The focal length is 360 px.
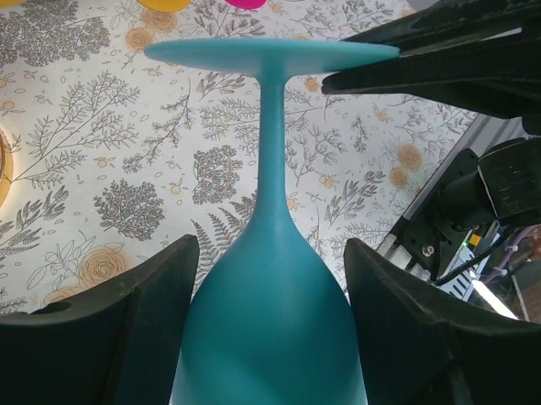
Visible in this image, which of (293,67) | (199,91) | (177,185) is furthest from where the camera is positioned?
(199,91)

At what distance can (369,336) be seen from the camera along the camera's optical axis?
0.362 feet

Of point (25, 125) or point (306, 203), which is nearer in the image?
point (25, 125)

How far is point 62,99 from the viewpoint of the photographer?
1.132 feet

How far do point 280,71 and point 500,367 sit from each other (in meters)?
0.085

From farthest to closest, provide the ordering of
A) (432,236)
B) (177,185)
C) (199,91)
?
(432,236) → (199,91) → (177,185)

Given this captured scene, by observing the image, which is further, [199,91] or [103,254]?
[199,91]

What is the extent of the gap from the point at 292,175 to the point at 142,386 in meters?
0.329

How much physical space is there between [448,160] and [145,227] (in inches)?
16.23

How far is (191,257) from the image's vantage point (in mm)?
137

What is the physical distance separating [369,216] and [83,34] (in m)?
0.373

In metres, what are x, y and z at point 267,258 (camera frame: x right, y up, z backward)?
(-0.001, -0.018, -0.114)

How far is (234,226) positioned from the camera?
0.365 metres

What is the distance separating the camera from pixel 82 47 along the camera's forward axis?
0.367 meters

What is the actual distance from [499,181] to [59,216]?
0.422 meters

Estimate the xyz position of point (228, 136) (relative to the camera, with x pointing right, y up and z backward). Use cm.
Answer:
(-4.6, 7.2, -39.3)

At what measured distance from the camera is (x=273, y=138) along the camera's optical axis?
11.3 centimetres

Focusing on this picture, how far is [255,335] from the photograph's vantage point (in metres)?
0.107

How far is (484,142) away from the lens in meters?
0.534

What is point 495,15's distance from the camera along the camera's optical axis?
0.079 meters

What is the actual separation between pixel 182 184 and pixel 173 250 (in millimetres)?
245

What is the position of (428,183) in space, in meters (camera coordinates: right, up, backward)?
(0.212, 0.025, -0.472)

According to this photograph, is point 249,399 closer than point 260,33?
Yes
